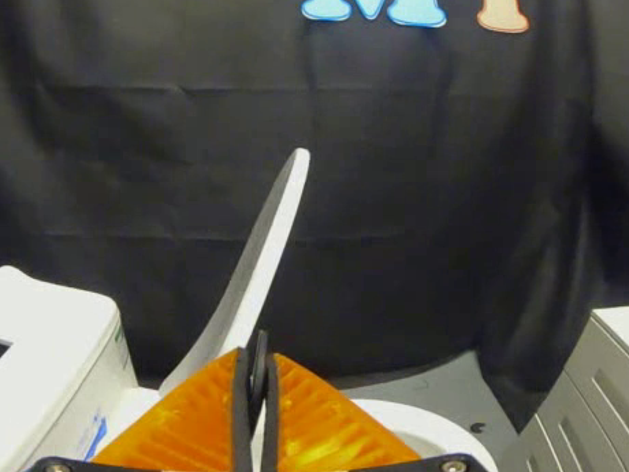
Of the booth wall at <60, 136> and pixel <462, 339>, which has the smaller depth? booth wall at <60, 136>
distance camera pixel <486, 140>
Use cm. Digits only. 109.0
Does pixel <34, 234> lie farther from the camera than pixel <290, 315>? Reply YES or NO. NO
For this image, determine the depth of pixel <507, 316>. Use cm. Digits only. 136.3
